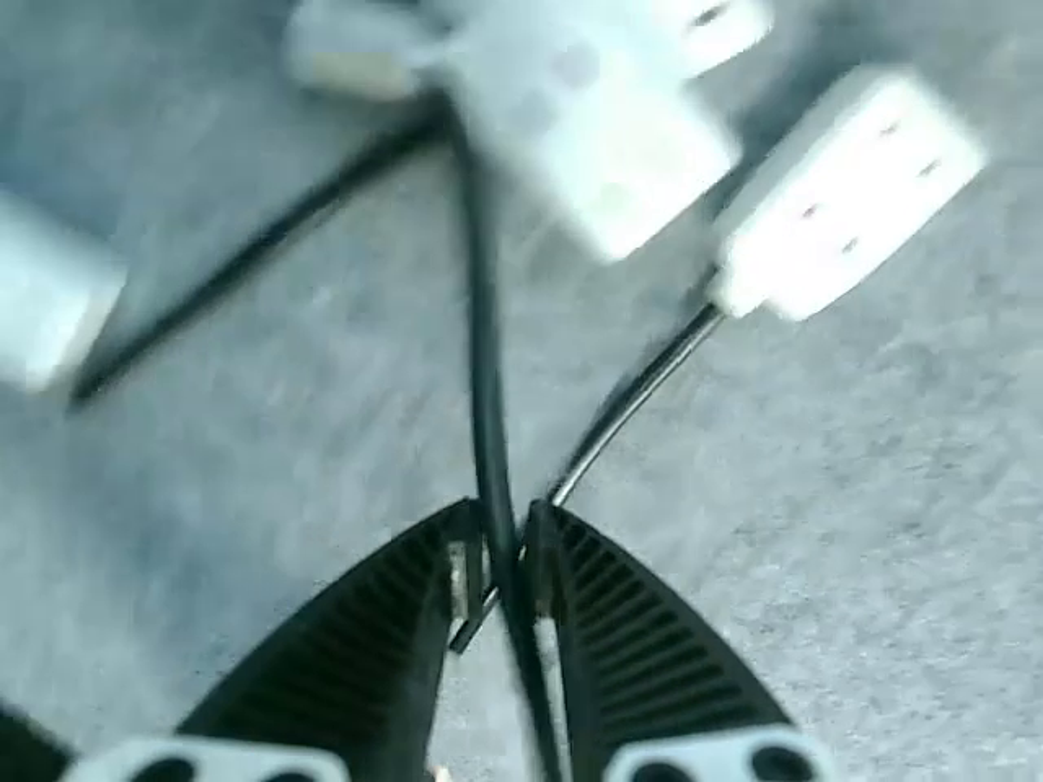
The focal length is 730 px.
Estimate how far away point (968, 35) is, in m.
0.161
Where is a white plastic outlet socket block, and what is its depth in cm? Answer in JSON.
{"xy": [874, 162], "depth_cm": 15.4}
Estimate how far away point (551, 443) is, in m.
0.198
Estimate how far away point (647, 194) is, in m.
0.143
